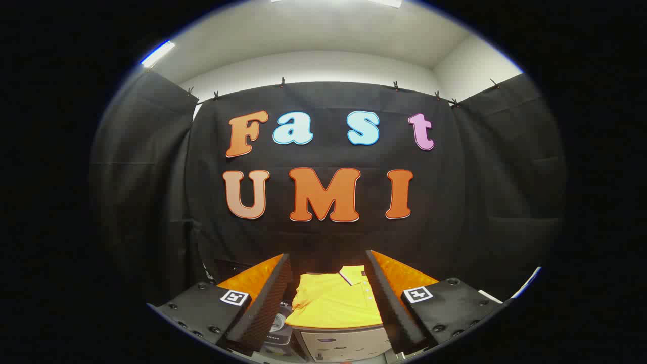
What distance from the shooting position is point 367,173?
86.0 cm

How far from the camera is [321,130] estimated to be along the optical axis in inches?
34.58

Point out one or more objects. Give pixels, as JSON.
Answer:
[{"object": "yellow shirt", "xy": [333, 303]}]

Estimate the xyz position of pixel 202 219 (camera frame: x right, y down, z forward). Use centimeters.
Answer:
(-80.0, 25.4, 77.9)

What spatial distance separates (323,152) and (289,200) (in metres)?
0.35

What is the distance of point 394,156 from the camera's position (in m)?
0.87

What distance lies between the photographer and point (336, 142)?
34.32 inches

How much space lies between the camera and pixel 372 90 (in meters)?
0.90

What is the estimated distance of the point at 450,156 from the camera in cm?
86.9

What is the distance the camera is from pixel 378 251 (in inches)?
33.22

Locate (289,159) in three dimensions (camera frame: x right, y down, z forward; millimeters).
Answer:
(-209, -156, 866)

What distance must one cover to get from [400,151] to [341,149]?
0.35 meters

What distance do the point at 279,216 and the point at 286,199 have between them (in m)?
0.11

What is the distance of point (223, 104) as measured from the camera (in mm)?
878

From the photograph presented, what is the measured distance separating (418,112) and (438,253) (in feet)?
3.72
